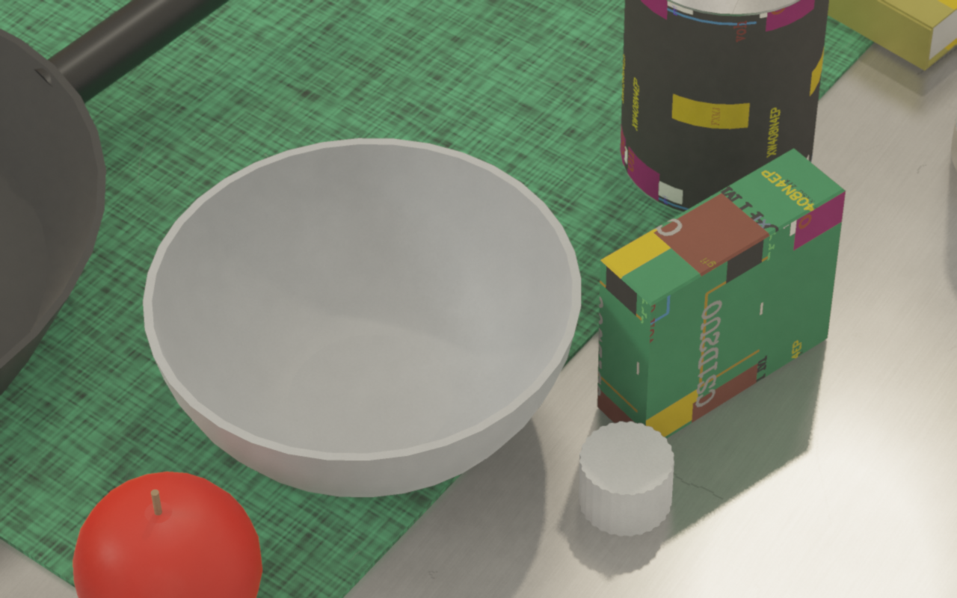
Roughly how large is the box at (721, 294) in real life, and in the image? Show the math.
Physical span: about 9.9 cm
Edges: (598, 371), (842, 219)
Span in pixels = sqrt((842 - 598)^2 + (371 - 219)^2) = 287 px
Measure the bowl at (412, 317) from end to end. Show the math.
Physical span: about 14.6 cm
Edges: (144, 317), (577, 317)
Span in pixels = 577 - 144 = 433 px
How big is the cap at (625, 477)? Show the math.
Physical span: about 3.8 cm
Edges: (624, 534), (627, 422)
Span in pixels = sqrt((627 - 624)^2 + (534 - 422)^2) = 112 px
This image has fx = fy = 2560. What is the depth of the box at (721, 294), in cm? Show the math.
Distance from the camera = focal length * physical span / span in pixels = 2560 * 9.9 / 287 = 88.3 cm
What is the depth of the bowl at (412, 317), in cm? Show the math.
Distance from the camera = focal length * physical span / span in pixels = 2560 * 14.6 / 433 = 86.3 cm
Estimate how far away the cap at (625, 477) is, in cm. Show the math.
Distance from the camera = focal length * physical span / span in pixels = 2560 * 3.8 / 112 = 86.9 cm
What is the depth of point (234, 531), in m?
0.82
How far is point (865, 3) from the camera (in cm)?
102.9
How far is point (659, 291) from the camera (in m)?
0.84
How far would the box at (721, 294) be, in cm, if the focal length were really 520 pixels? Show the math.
Distance from the camera = focal length * physical span / span in pixels = 520 * 9.9 / 287 = 17.9 cm
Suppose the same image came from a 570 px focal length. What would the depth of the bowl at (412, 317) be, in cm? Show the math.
Distance from the camera = focal length * physical span / span in pixels = 570 * 14.6 / 433 = 19.2 cm
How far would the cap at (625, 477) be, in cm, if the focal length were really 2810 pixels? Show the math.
Distance from the camera = focal length * physical span / span in pixels = 2810 * 3.8 / 112 = 95.3 cm
